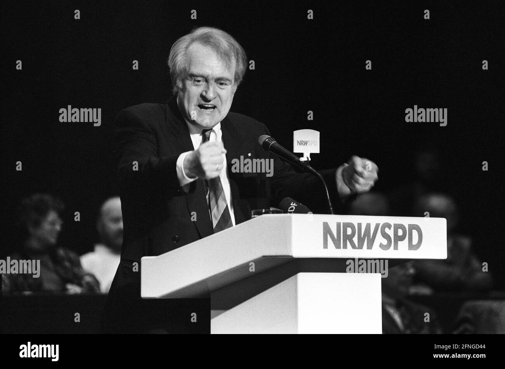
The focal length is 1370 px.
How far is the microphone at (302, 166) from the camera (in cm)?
516.8
